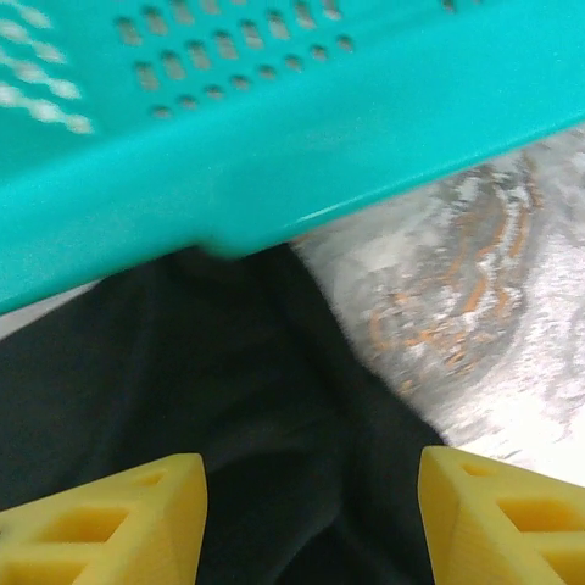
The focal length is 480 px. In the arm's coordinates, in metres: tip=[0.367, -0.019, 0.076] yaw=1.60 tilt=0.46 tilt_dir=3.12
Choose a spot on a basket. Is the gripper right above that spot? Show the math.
Basket: pixel (98, 137)
Spot straight below the gripper: (305, 408)
Error right in the image ≈ -0.062 m
Error up in the image ≈ 0.085 m
Image right, in the arm's axes = (cos(yaw), sin(yaw)) = (cos(1.60), sin(1.60)) = (-0.029, 1.000)
Image up, in the arm's axes = (-sin(yaw), cos(yaw)) = (-1.000, -0.029)
Move = error right · image right + error up · image up = -0.062 · (-0.029, 1.000) + 0.085 · (-1.000, -0.029) = (-0.083, -0.064) m
Target = tip + move = (0.367, -0.019) + (-0.083, -0.064) = (0.284, -0.083) m
Length of the move = √((-0.083)² + (-0.064)²) = 0.105 m
Lined up (within 0.02 m)? 0.105 ≥ 0.02, so no
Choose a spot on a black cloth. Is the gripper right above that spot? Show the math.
Black cloth: pixel (222, 360)
Spot straight below the gripper: (305, 408)
Error right in the image ≈ -0.027 m
Error up in the image ≈ 0.016 m
Image right, in the arm's axes = (cos(yaw), sin(yaw)) = (cos(1.60), sin(1.60)) = (-0.029, 1.000)
Image up, in the arm's axes = (-sin(yaw), cos(yaw)) = (-1.000, -0.029)
Move = error right · image right + error up · image up = -0.027 · (-0.029, 1.000) + 0.016 · (-1.000, -0.029) = (-0.015, -0.027) m
Target = tip + move = (0.367, -0.019) + (-0.015, -0.027) = (0.352, -0.046) m
Length of the move = √((-0.015)² + (-0.027)²) = 0.031 m
Lined up (within 0.02 m)? 0.031 ≥ 0.02, so no
